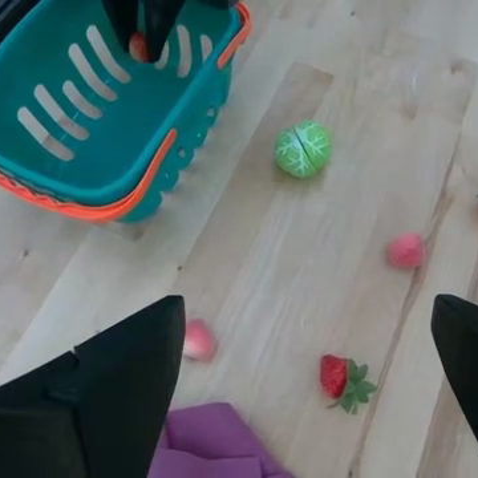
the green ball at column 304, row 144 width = 2.1 in.
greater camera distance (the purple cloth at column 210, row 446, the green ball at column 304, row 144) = The green ball.
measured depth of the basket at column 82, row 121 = 16.7 in.
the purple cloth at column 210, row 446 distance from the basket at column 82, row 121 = 12.8 in.
